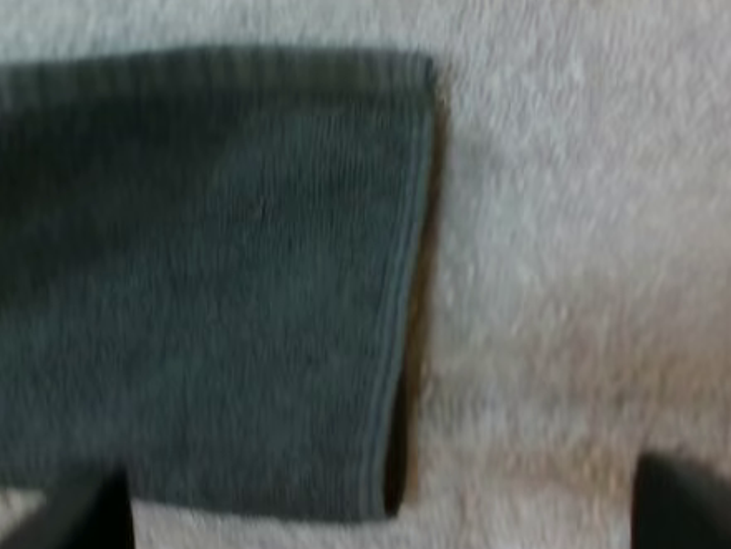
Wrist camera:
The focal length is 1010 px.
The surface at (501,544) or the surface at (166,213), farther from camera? surface at (166,213)
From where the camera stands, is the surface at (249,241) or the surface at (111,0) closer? surface at (249,241)
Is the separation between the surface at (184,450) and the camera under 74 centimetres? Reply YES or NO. YES
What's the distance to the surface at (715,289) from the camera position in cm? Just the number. 28.3
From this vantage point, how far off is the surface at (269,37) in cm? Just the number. 35.3
